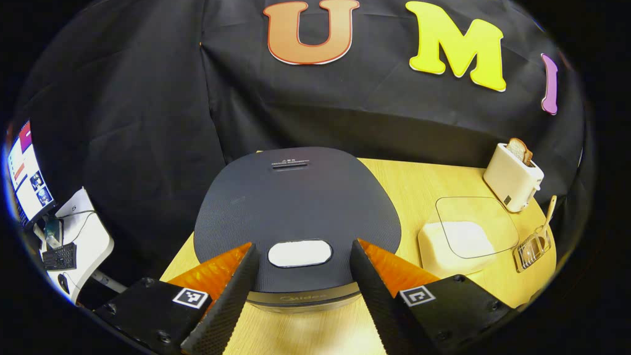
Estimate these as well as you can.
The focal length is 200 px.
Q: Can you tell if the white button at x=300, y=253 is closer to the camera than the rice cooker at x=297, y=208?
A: yes
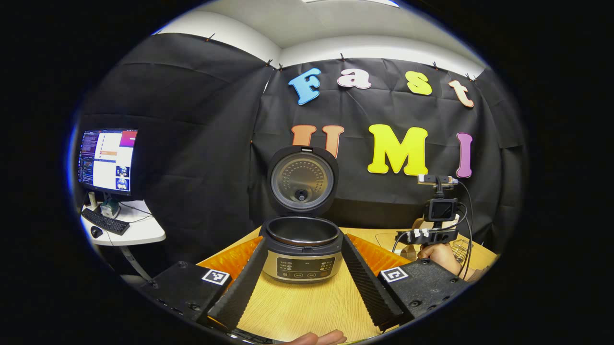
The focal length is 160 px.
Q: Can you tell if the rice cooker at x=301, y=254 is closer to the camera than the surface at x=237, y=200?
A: yes
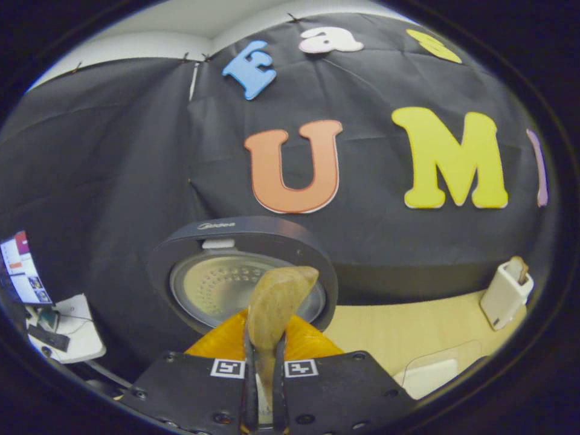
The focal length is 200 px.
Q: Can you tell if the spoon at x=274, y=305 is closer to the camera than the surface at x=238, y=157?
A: yes
